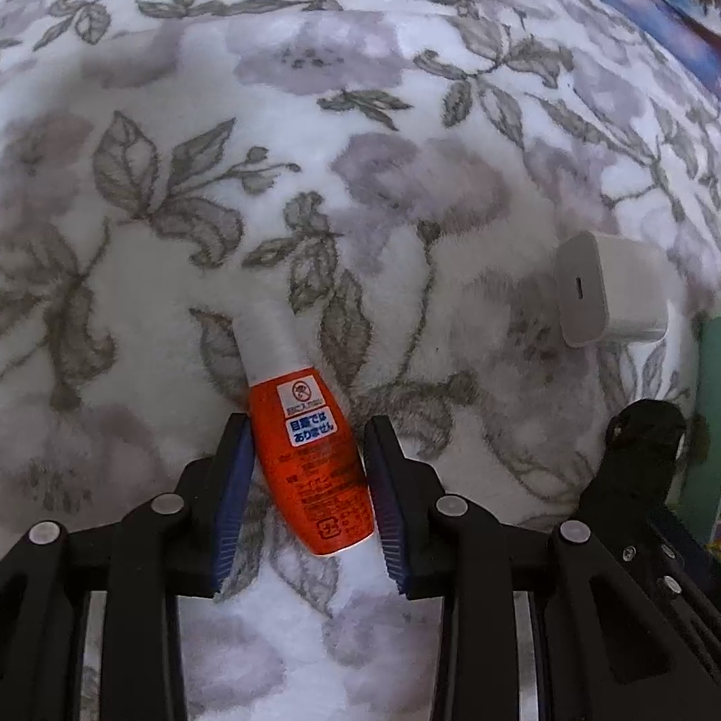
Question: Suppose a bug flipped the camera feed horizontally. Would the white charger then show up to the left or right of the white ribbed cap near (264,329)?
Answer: left

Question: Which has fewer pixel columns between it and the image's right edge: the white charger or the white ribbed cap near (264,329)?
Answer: the white charger

